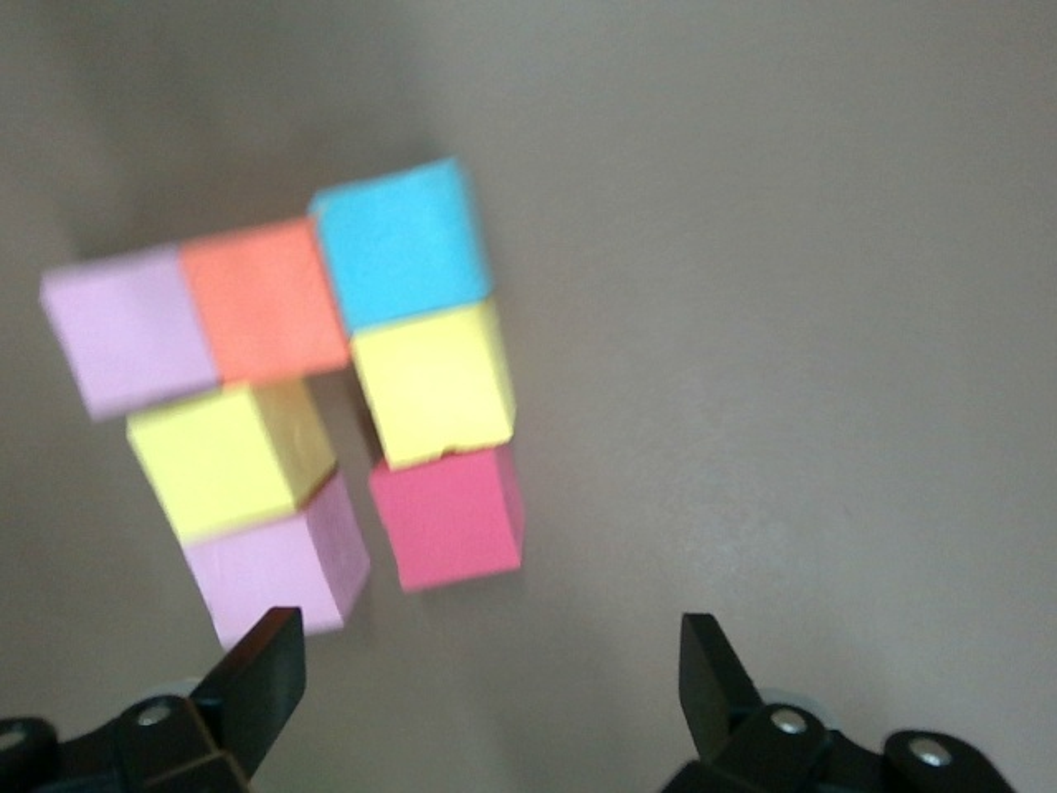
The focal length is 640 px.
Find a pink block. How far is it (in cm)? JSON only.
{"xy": [278, 567], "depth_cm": 30.4}
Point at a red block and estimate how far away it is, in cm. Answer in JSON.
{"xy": [451, 517], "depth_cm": 29.8}
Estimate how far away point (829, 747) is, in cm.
10.0
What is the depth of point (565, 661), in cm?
38.2
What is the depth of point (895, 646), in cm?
38.0
